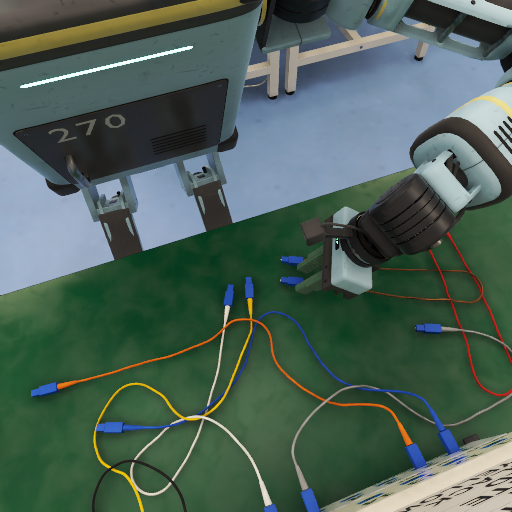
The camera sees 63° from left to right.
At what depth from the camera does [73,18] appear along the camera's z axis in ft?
1.105

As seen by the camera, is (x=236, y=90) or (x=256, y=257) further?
(x=256, y=257)

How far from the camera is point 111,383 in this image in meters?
0.591

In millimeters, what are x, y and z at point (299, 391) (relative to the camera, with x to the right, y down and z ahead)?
(61, 190, 582)

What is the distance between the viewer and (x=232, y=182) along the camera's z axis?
1.797 metres

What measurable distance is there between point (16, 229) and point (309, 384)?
5.098ft

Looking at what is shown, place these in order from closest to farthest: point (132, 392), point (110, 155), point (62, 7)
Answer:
point (62, 7) < point (132, 392) < point (110, 155)

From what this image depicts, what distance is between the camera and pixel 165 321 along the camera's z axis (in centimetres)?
63.7

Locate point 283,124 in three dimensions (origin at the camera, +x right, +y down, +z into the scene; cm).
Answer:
(13.0, -62.2, 196.7)

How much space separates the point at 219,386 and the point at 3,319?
354 millimetres

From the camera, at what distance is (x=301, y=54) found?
1924 millimetres

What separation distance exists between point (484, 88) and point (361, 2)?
1954 mm

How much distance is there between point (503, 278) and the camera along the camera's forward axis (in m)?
0.663

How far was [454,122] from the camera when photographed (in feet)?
1.453

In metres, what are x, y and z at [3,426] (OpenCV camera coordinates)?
(-0.343, 0.232, 0.565)

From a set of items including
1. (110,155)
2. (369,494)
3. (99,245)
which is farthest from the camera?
(99,245)

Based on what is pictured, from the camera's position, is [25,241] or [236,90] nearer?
[236,90]

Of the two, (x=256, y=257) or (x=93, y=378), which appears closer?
(x=93, y=378)

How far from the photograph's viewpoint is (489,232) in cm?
70.7

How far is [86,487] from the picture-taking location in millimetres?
527

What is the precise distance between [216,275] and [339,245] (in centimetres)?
22.3

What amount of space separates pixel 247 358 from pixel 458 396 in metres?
0.297

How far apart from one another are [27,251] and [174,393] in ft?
4.380
